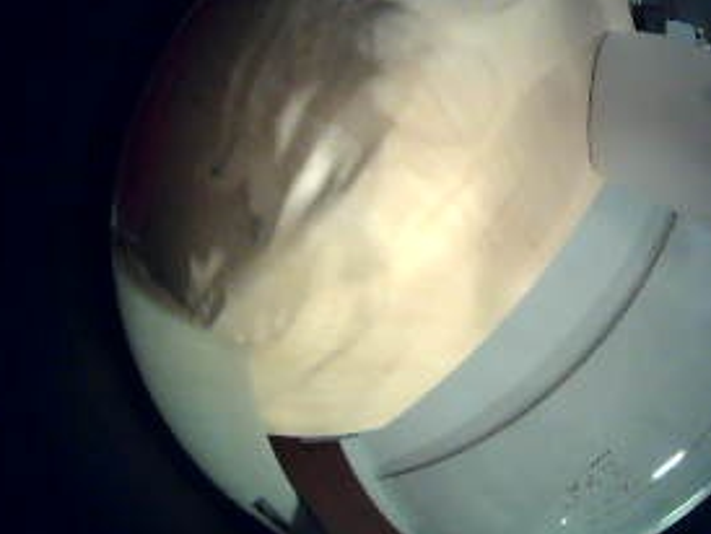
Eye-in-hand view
In this picture, how far from the camera is the surface at (569, 156) (mm)? Answer: 67
In this picture, how far from the camera is the surface at (579, 154) (mm)? Answer: 64
In this picture, how far from the camera is the surface at (380, 299) (mm)? Answer: 119
In this picture, how far from the camera is the surface at (398, 356) (mm)? Answer: 169
In this picture, how far from the camera is the surface at (592, 359) (mm)? Answer: 249
In this picture, how far from the camera is the surface at (442, 71) (mm)? Answer: 47
